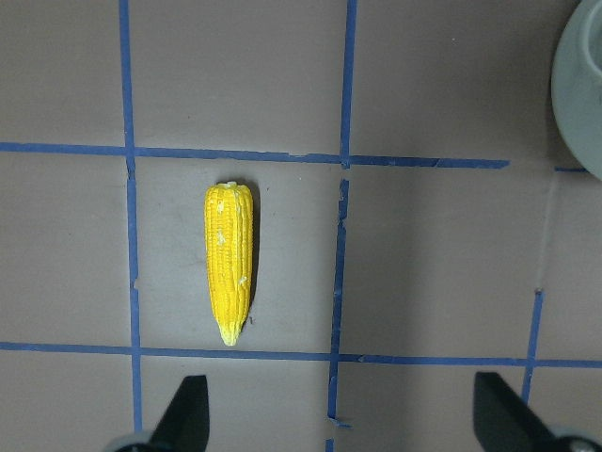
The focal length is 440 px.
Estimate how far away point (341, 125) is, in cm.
47.5
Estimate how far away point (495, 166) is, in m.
0.48
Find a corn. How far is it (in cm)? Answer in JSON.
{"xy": [229, 201], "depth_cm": 44.5}
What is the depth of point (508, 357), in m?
0.53
